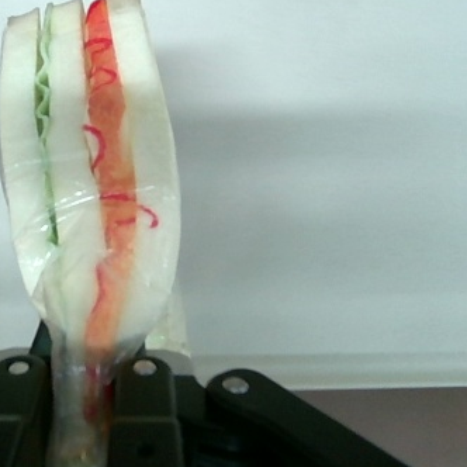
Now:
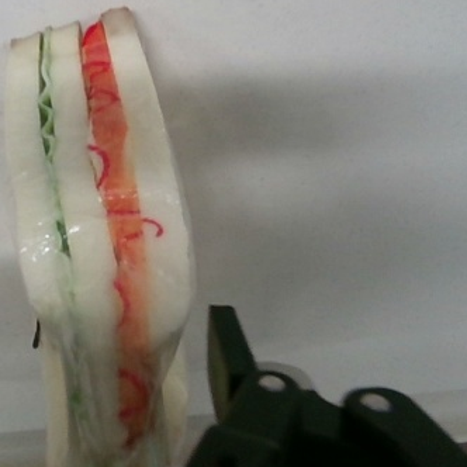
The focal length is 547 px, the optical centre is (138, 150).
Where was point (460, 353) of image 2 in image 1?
[452, 325]
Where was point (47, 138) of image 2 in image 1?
moved
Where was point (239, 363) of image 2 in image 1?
on the gripper
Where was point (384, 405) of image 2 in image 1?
on the gripper
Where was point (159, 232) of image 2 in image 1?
moved
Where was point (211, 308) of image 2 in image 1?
on the gripper
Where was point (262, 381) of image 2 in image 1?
on the gripper
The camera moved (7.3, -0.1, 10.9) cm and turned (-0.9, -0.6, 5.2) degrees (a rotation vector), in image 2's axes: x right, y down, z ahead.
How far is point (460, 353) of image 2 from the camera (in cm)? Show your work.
In image 1: (452, 325)
Lens distortion: small
Without the rotation = (452, 325) rotated by (0.9, 0.6, -5.2) degrees = (472, 287)
Shift in y = 287 - 353 = -66 px
Pixels from centre = 287 - 150 = 137 px
Depth = (focal length * move down - pixels from centre * move ahead) / shift = (547 * (-0.1) - 137 * 10.9) / (-66) = (-54.7 - 1493.3) / (-66) = -1548 / (-66) = 23.5 cm
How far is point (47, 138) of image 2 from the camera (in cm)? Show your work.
In image 1: it moved, so can't triangulate
Depth: about 16.0 cm
